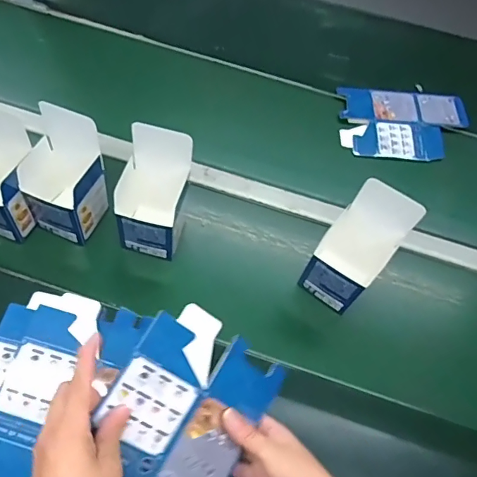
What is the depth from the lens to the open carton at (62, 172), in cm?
62.6
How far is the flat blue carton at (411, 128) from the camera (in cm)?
83.4
